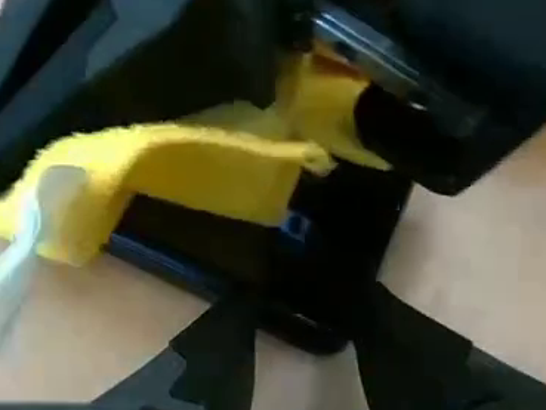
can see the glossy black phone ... yes
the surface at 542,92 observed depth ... 7.7 centimeters
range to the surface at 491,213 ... 14.2 centimeters
